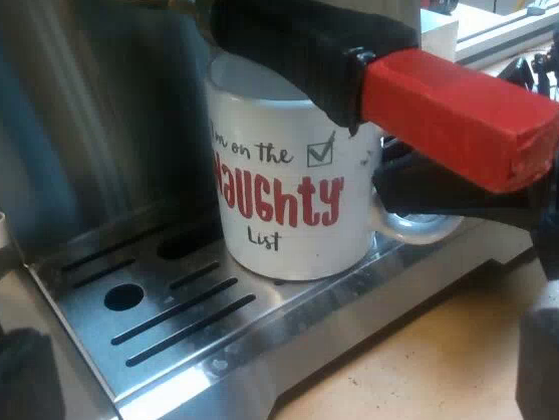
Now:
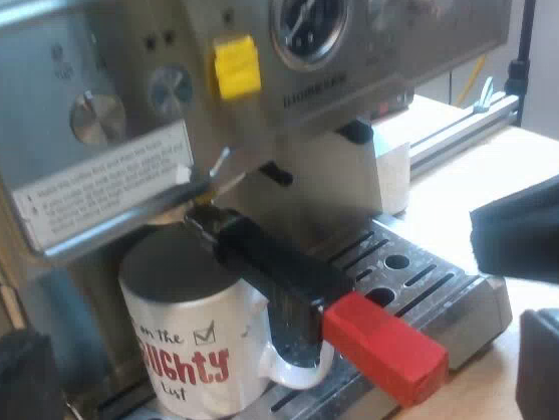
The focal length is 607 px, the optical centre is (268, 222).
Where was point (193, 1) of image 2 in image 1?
out of view
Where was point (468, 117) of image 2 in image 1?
[521, 18]
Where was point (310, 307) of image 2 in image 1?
[346, 58]
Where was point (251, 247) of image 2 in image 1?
[265, 3]
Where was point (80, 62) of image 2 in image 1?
out of view
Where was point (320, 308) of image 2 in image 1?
[362, 58]
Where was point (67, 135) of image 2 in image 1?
out of view
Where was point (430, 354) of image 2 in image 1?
[538, 107]
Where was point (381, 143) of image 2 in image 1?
[425, 22]
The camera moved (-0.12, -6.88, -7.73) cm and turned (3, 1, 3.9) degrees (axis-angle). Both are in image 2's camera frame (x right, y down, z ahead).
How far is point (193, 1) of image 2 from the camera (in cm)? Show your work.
Match in image 1: out of view, so can't triangulate
Estimated depth ≈ 22.0 cm
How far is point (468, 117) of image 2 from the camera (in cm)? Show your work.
Match in image 1: (521, 18)
Lens distortion: small
Corrected for the turn = (521, 18) rotated by (-3, -1, -3.9) degrees = (492, 38)
Parallax in y = 38 − 117 = -79 px
Pixels from centre = 38 − 222 = -184 px
Depth = (focal length × move down − pixels from centre × move ahead) ÷ parallax = (607 × (-6.88) − (-184) × (-7.73)) ÷ (-79) = (-4176.16 − 1422.32) ÷ (-79) = -5598.48 ÷ (-79) = 70.9 cm
